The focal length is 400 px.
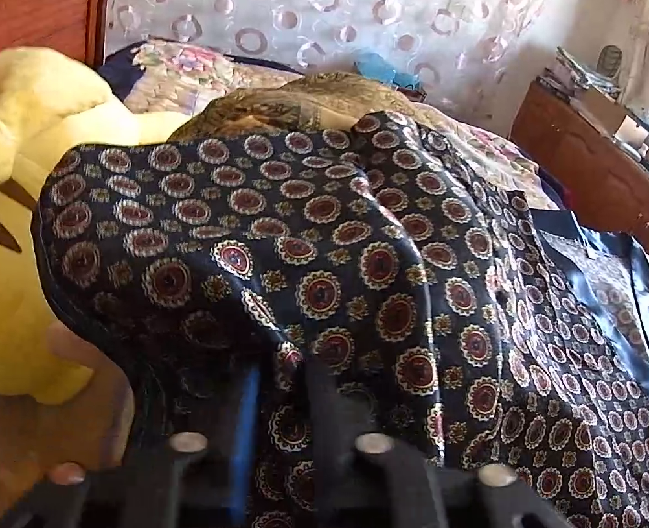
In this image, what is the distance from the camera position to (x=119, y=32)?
1599 mm

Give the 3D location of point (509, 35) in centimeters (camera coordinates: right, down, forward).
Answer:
(103.7, -122.4, 174.0)

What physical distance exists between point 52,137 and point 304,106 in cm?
25.0

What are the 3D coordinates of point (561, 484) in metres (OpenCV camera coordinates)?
(0.107, 0.095, 0.132)

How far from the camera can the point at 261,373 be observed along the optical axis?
106 millimetres

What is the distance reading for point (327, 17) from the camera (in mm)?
1701

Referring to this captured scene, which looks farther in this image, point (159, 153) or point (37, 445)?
point (37, 445)

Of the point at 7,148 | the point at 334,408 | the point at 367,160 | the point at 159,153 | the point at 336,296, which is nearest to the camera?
the point at 334,408

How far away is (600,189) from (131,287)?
1949 millimetres

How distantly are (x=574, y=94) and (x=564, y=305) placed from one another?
2038 millimetres

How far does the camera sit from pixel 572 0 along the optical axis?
157.6cm

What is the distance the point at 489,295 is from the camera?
150mm

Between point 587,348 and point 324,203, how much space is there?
0.219m

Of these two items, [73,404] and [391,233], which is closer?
[391,233]

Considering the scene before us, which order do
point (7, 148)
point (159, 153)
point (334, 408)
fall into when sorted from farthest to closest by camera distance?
1. point (7, 148)
2. point (159, 153)
3. point (334, 408)

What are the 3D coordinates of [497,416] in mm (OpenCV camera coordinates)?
(64, 55, 129)

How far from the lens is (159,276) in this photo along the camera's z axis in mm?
103

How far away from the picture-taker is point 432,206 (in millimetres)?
175

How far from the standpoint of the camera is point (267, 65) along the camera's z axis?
4.143 ft

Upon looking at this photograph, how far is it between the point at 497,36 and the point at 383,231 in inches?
87.03

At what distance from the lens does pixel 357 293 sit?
5.18 inches

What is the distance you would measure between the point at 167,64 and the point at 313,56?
3.467 feet
